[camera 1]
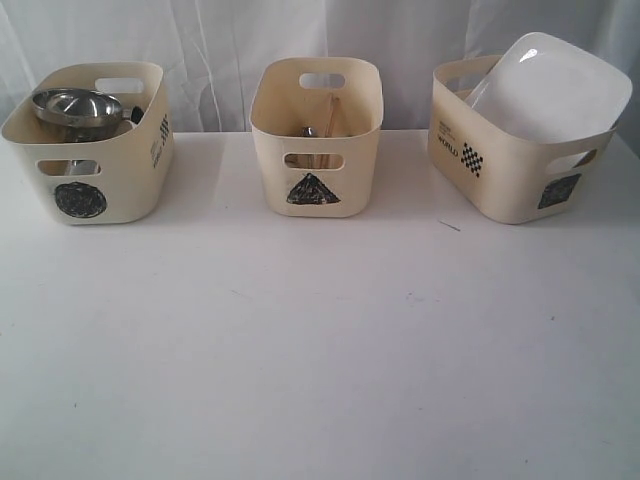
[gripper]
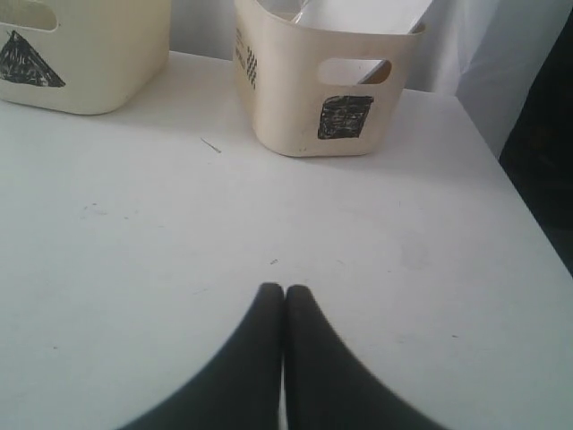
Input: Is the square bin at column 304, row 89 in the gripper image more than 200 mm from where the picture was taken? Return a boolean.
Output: true
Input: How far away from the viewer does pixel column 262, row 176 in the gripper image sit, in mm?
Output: 459
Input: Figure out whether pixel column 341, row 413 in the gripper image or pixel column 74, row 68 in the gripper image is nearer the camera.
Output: pixel column 341, row 413 in the gripper image
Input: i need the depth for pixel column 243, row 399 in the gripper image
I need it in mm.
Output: 66
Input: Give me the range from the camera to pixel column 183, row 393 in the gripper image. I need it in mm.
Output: 67
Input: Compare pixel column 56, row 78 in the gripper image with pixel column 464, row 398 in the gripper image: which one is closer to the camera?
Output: pixel column 464, row 398 in the gripper image
